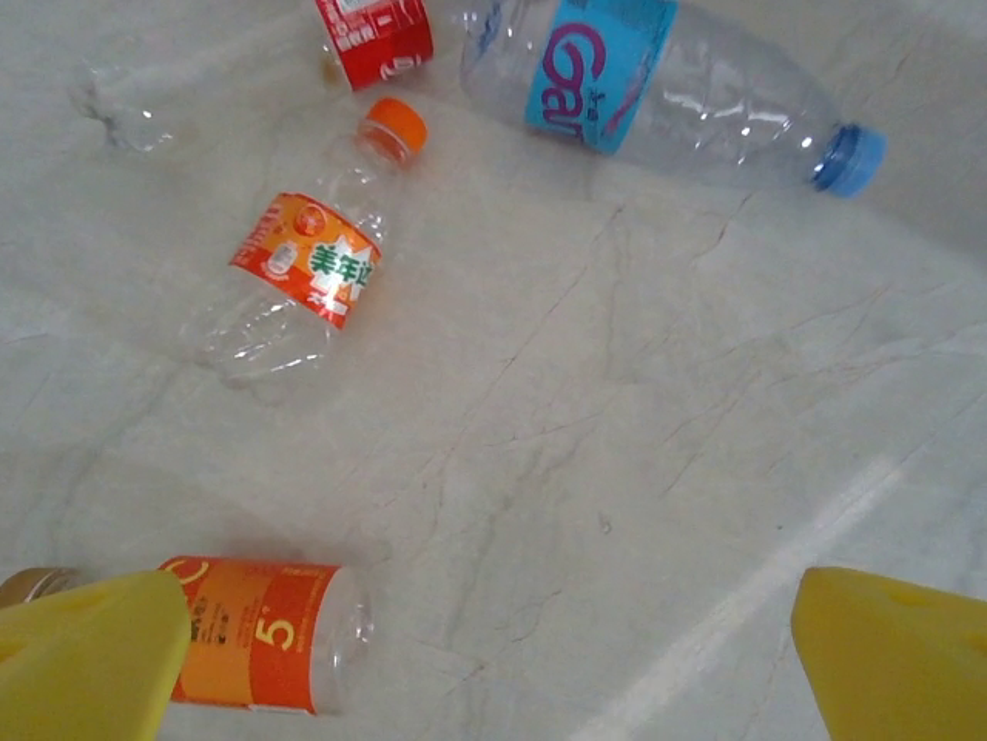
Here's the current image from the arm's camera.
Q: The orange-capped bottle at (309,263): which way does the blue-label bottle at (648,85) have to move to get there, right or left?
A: left
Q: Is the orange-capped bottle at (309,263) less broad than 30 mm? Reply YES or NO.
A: NO
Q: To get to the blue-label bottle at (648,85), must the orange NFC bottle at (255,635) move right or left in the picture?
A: right
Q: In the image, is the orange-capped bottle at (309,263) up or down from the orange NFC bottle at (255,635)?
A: up
